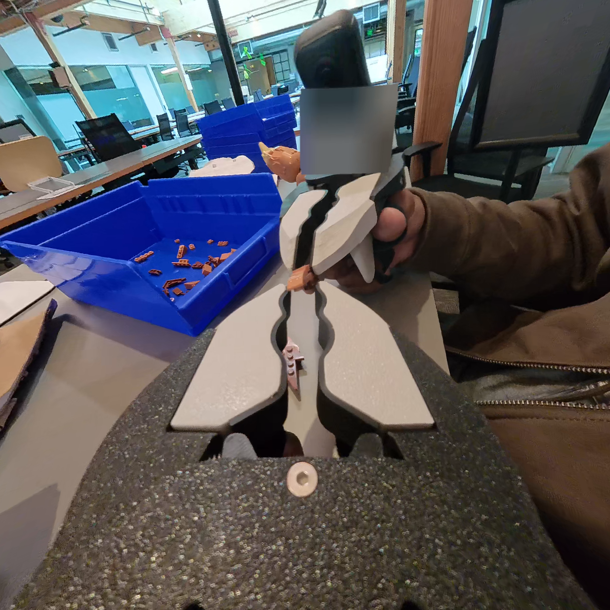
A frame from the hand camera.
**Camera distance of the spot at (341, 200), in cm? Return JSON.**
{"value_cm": 16.5}

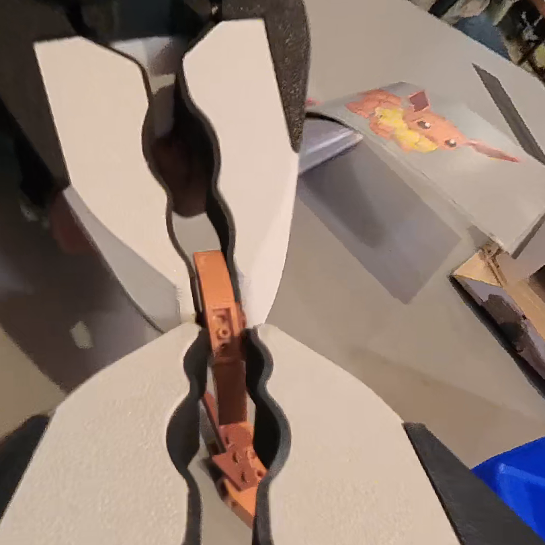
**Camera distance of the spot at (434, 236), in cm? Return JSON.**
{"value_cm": 43.3}

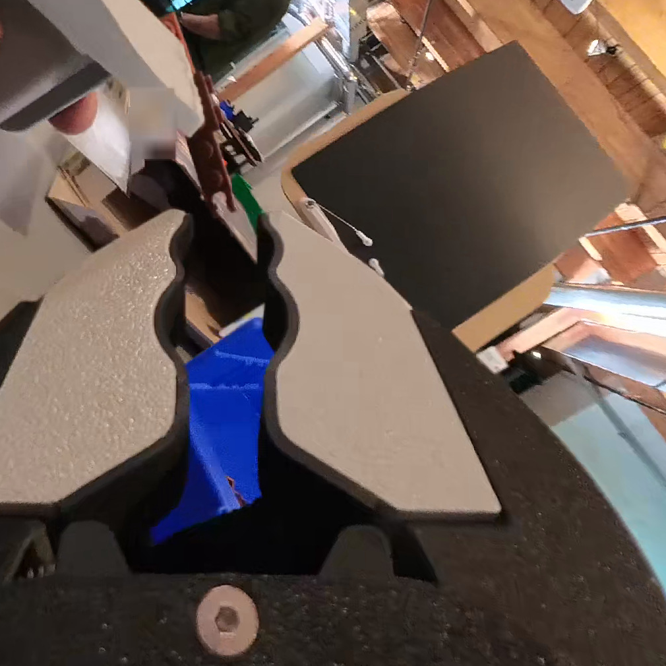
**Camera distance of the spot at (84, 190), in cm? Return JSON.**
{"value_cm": 40.4}

